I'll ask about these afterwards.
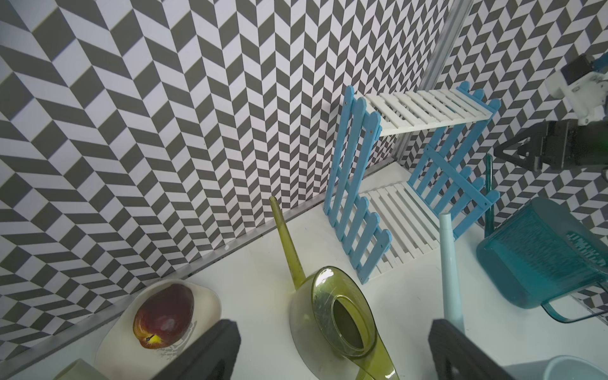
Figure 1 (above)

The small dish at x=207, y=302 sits 15.2 inches from the camera.
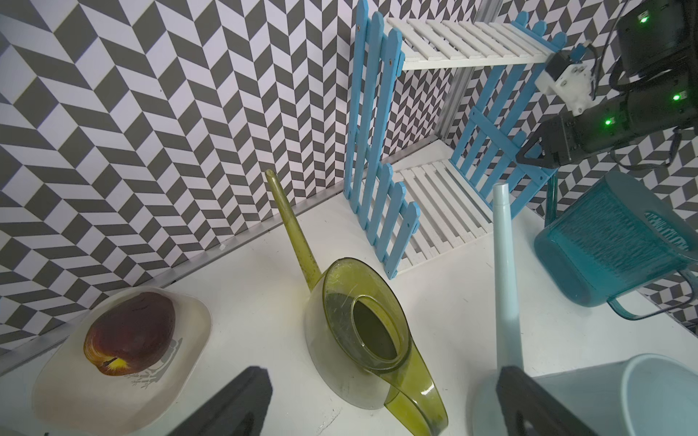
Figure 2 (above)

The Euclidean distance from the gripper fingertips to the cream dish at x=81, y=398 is 15.6 inches.
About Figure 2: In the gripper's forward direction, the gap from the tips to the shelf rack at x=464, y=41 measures 13.3 inches.
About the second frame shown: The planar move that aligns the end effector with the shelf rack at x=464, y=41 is 5.4 inches to the right and 5.8 inches up.
